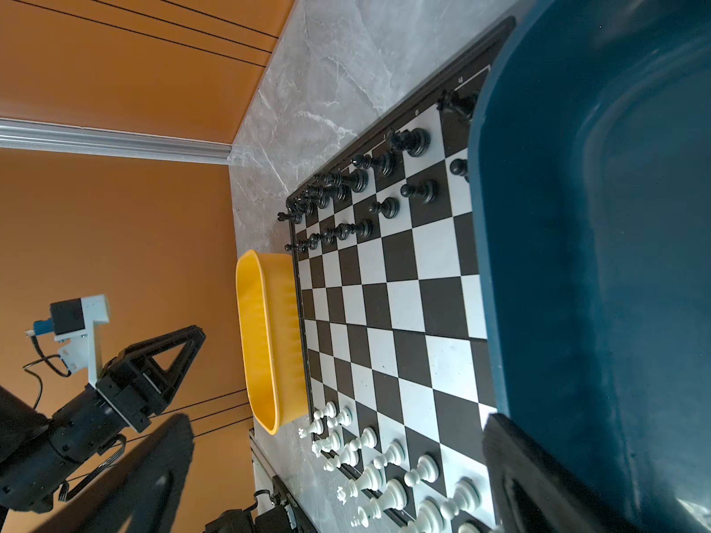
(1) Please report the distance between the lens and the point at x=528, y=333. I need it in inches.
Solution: 5.3 inches
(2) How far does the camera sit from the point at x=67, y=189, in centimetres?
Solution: 64.3 centimetres
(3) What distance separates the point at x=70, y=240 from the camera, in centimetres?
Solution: 63.9 centimetres
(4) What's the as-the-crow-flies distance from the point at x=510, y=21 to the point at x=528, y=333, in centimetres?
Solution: 14.7 centimetres
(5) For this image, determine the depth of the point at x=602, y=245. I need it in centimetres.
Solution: 14.6 centimetres
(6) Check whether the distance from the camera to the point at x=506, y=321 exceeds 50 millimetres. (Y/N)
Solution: Y
